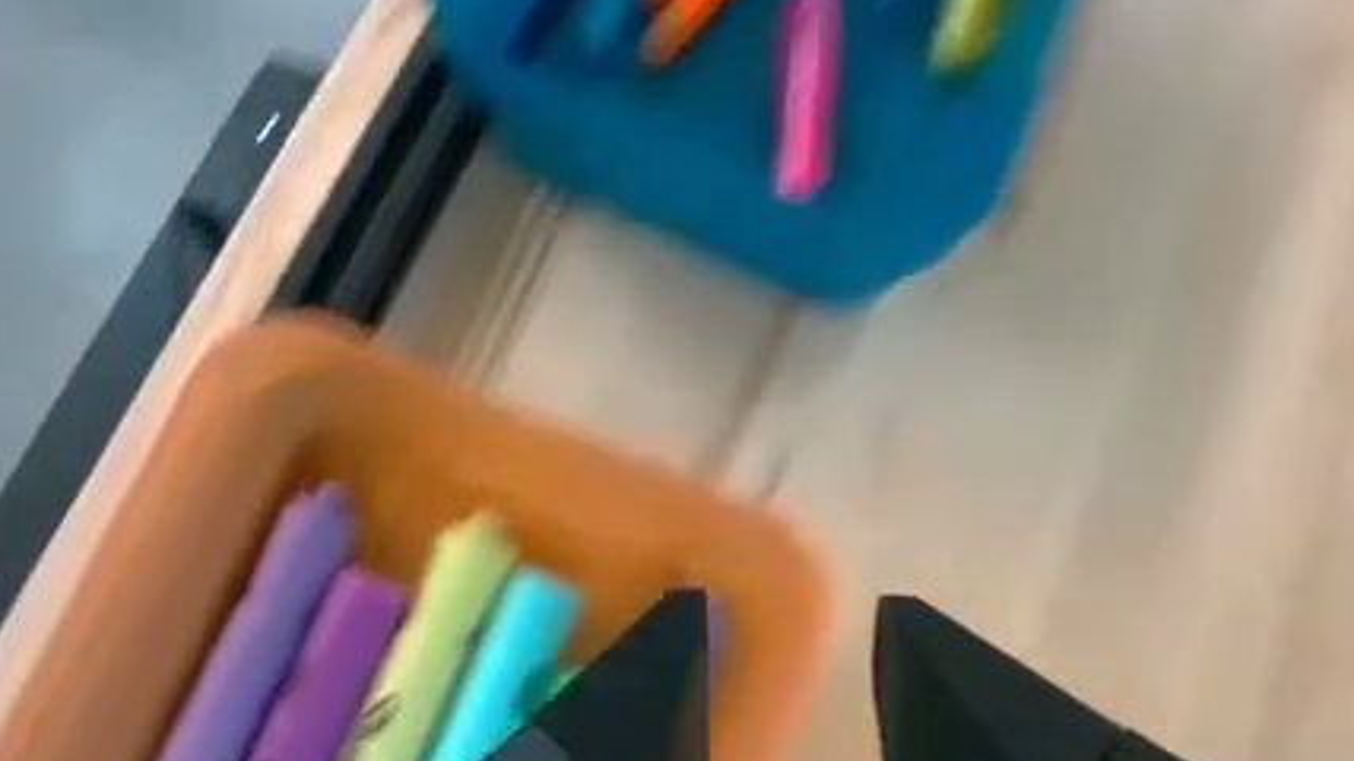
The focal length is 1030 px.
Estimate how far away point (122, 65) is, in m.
1.128
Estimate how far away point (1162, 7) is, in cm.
29.9
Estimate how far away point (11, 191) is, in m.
1.090
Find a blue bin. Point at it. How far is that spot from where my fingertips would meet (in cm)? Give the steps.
Where the fingertips would meet: pixel (812, 649), depth: about 11.0 cm
Blue bin: pixel (651, 141), depth: about 20.7 cm
Ahead = object depth - fingertip depth = 20.7 - 11.0 = 9.7 cm
Right of the fingertips: about -2.3 cm
Down from the fingertips: about -8.5 cm
Total distance = sqrt(ahead^2 + right^2 + down^2) = sqrt(9.7^2 + (-2.3)^2 + (-8.5)^2) = 13.1 cm
